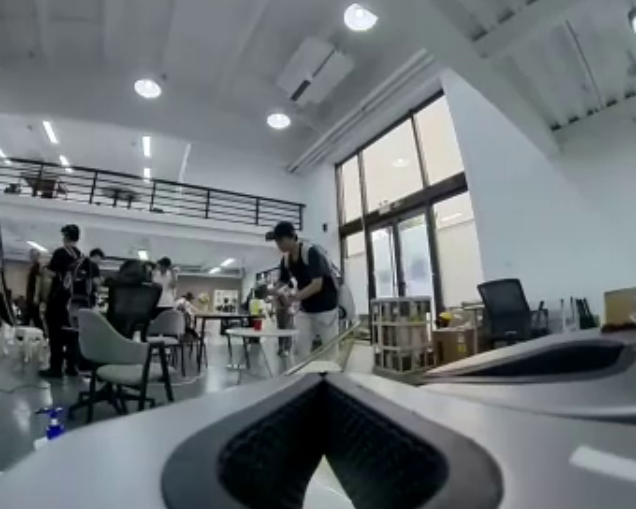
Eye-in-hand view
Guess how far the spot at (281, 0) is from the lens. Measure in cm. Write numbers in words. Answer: Three hundred sixty-seven centimetres
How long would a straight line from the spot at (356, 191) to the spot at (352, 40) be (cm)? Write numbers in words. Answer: Three hundred eighteen centimetres
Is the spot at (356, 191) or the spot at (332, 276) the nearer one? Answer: The spot at (332, 276)
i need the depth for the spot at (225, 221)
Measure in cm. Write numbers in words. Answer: Six hundred eleven centimetres
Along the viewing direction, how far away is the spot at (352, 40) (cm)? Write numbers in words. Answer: Four hundred forty-one centimetres
